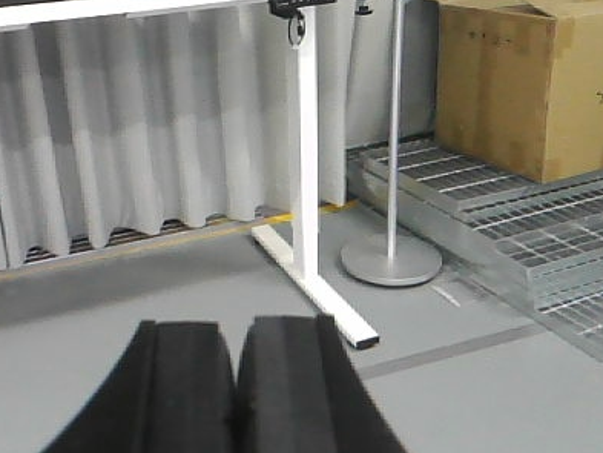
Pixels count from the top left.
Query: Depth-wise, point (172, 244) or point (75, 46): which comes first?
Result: point (75, 46)
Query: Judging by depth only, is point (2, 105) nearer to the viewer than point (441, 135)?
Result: yes
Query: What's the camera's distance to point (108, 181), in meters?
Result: around 2.16 meters
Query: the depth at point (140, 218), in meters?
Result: around 2.24 meters
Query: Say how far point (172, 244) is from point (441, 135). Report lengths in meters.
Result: around 0.91 meters
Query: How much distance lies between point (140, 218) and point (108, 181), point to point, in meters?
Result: around 0.15 meters
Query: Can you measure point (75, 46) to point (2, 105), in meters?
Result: around 0.25 meters
